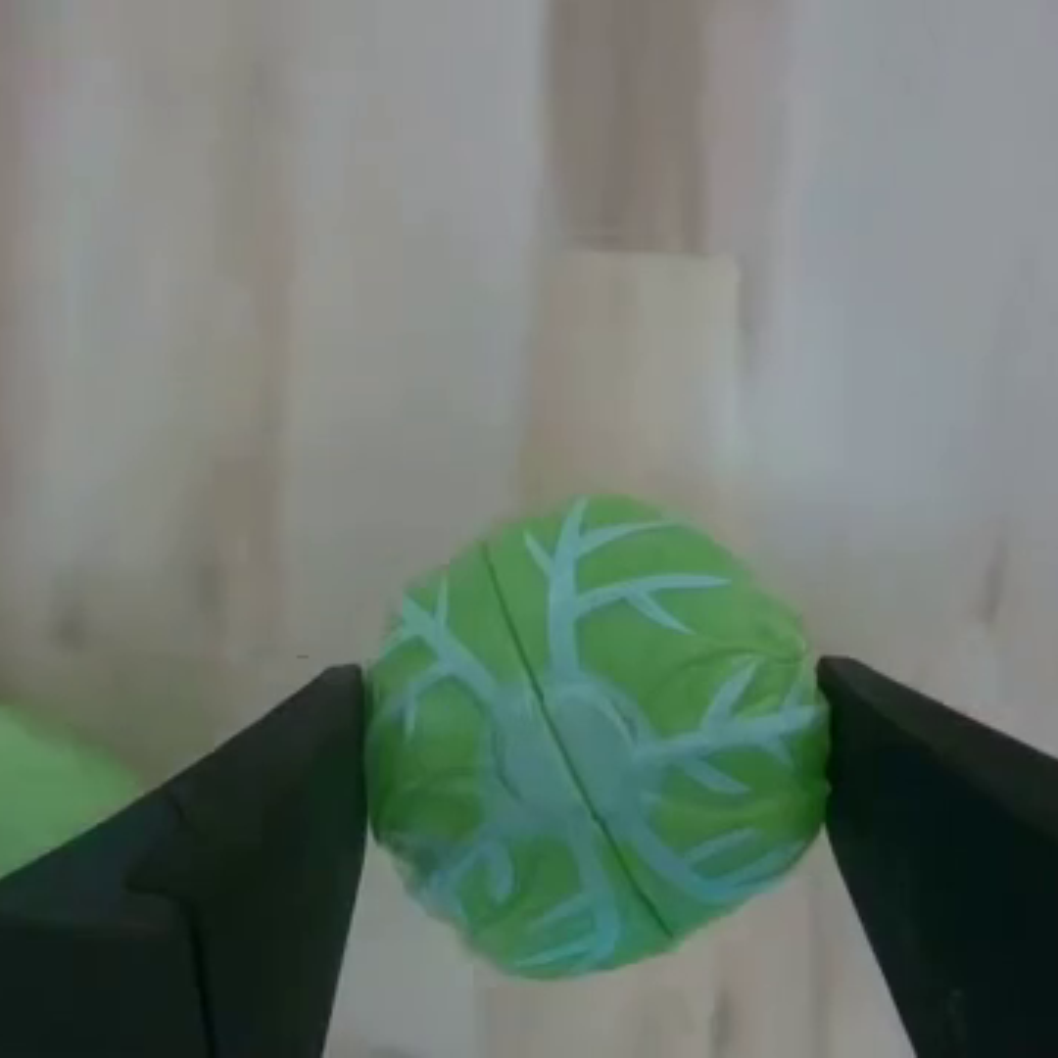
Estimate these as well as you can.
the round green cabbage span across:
1.8 in
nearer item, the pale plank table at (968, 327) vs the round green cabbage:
the round green cabbage
